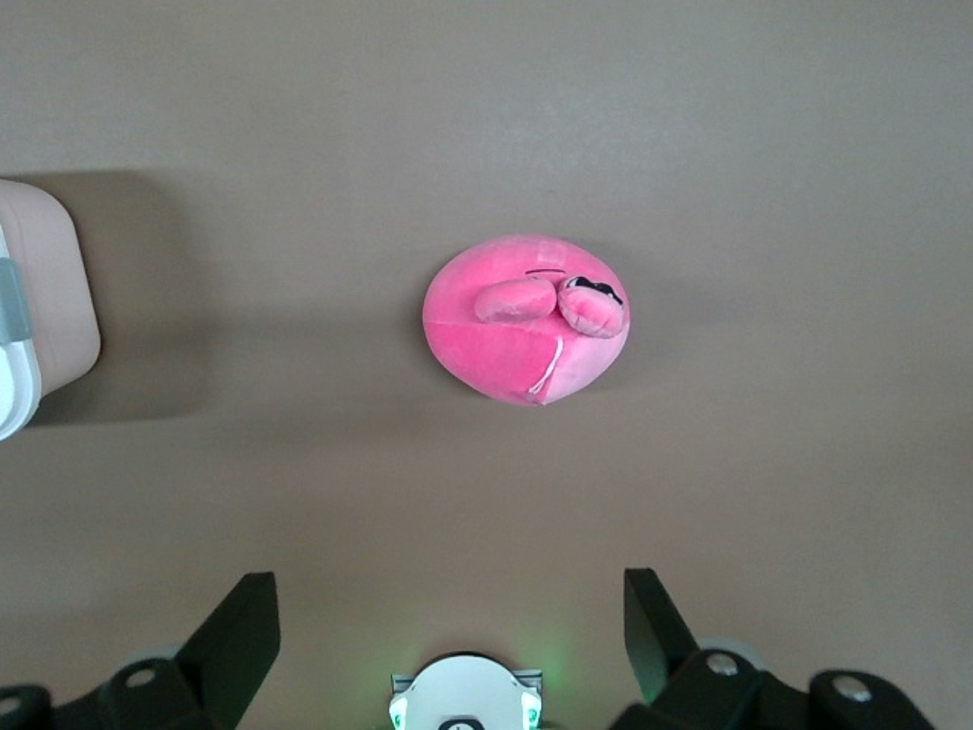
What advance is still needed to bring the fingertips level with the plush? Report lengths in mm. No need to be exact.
Roughly 273 millimeters.

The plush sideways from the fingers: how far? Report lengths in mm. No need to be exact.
39 millimeters to the right.

